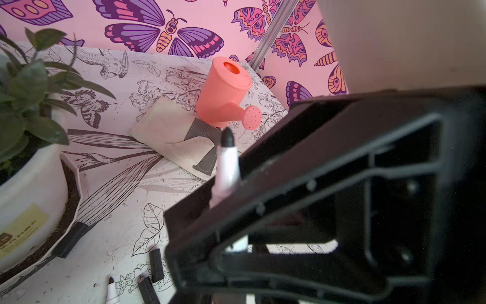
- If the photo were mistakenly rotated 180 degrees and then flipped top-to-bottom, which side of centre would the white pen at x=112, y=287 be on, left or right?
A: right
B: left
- A
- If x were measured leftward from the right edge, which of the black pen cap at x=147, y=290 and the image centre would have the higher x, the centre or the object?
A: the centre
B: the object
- B
